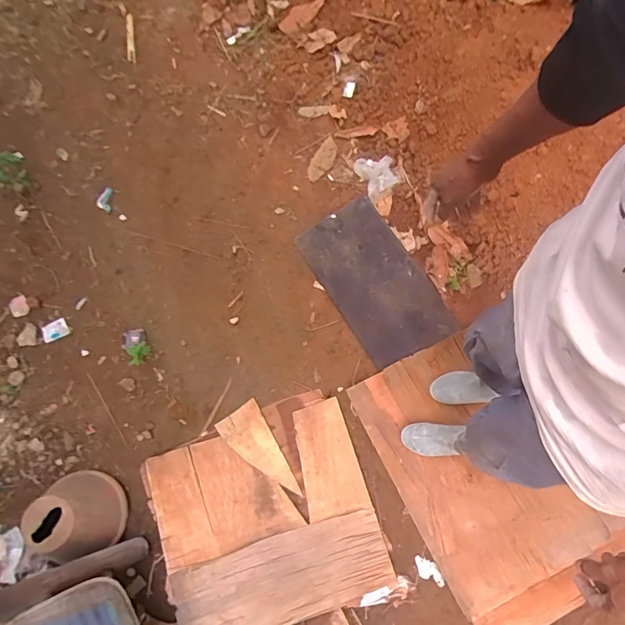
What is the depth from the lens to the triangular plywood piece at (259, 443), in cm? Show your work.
Edges: (239, 408), (302, 499)
Physical size across the view ≈ 34.4 cm
Size in pixels = √((302 - 239)² + (499 - 408)²) = 111 px
Focal length ≈ 430 px
Distance from the camera = focal length · physical size / size in pixels = 430 · 34.4 / 111 = 133.3 cm
